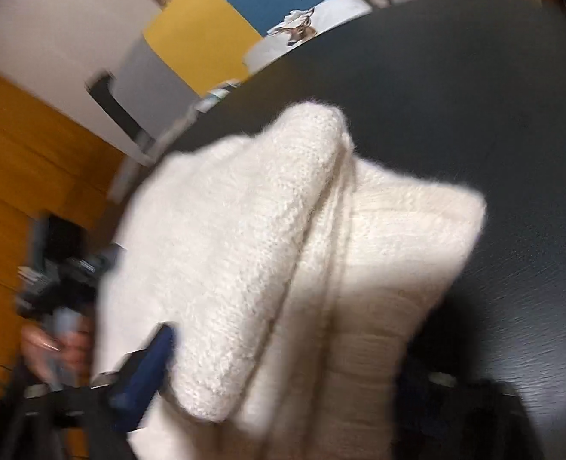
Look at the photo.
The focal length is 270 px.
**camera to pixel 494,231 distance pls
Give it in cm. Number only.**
11.8

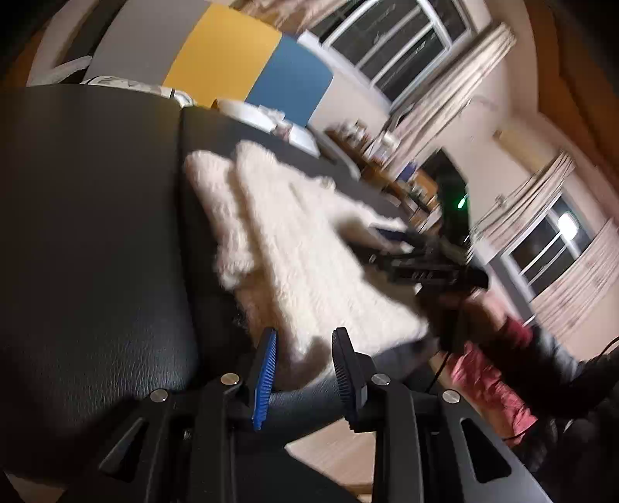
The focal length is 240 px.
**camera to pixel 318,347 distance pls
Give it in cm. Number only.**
13.2

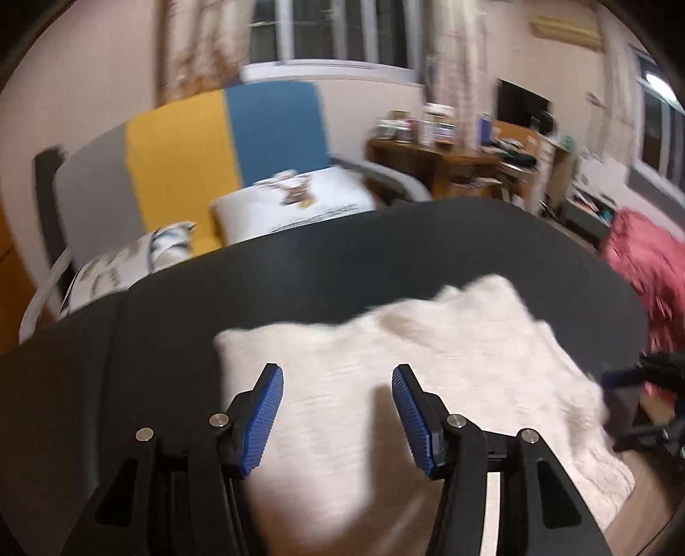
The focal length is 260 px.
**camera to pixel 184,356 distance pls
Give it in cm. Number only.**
24.5

